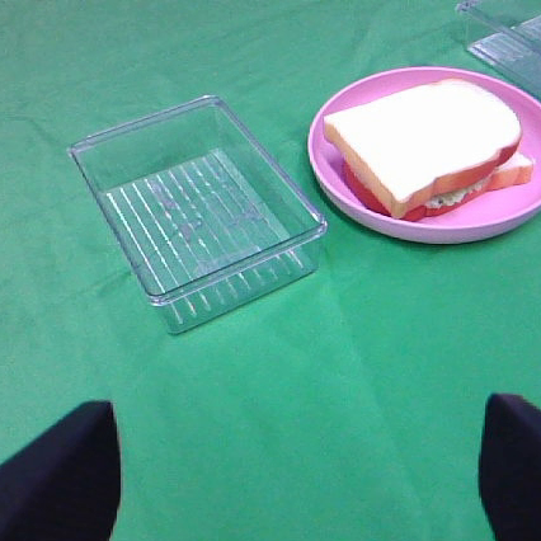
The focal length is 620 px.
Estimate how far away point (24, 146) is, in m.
0.582
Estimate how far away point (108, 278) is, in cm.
47.3
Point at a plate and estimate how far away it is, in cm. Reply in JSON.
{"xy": [495, 212], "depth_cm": 49.6}
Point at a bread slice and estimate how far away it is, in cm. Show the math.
Pixel: (422, 142)
Endpoints: (352, 171), (504, 103)
Span in the image = √((504 − 352)² + (171 − 103)²) = 167 px
Physical span ≈ 14.0 cm
Depth = focal length × physical span / span in the image = 620 × 14.0 / 167 = 52.0 cm
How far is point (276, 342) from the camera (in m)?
0.430
